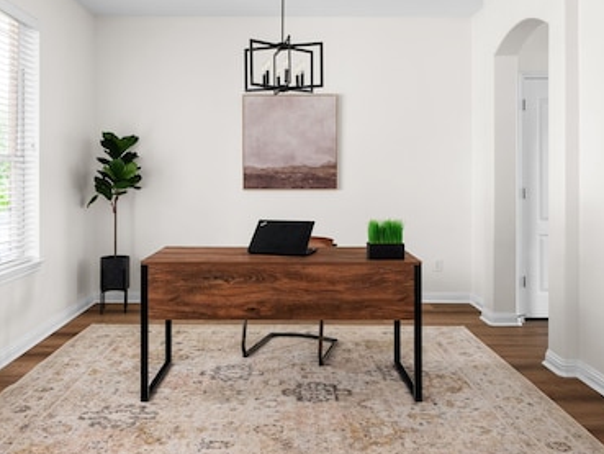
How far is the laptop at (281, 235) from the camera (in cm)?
324.4
